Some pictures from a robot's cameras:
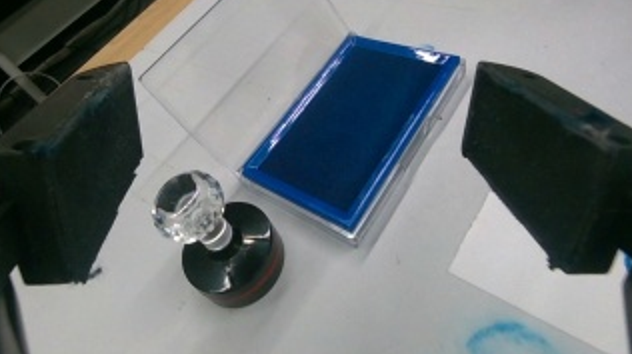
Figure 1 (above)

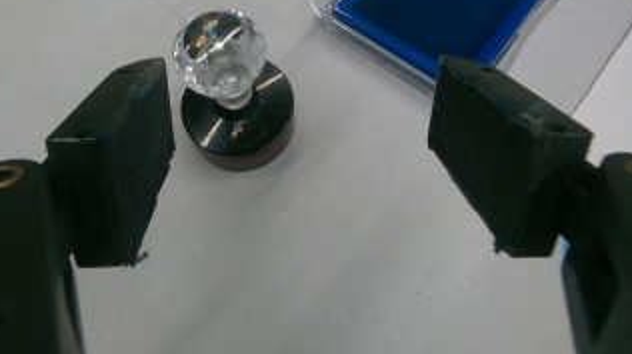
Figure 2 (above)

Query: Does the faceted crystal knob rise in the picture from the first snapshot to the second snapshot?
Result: Yes.
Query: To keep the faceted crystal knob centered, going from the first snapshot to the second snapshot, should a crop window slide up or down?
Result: Up.
